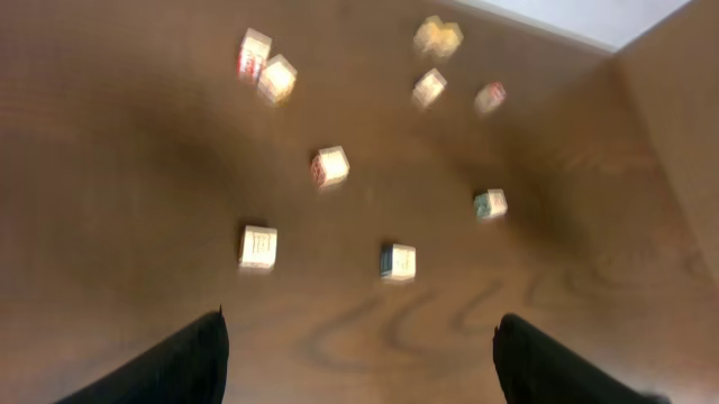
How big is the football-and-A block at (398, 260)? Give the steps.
True size ≈ 4.2 cm
Opposite edges: (398, 245), (398, 281)
Size in pixels = 281 − 245 = 36 px
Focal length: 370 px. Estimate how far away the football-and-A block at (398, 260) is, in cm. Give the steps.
Depth = focal length × true size / size in pixels = 370 × 4.2 / 36 = 43.2 cm
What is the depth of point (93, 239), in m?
0.323
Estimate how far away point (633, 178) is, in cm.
77.3
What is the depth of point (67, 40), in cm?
37.5
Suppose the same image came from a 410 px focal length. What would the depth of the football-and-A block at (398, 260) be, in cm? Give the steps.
Depth = focal length × true size / size in pixels = 410 × 4.2 / 36 = 47.8 cm
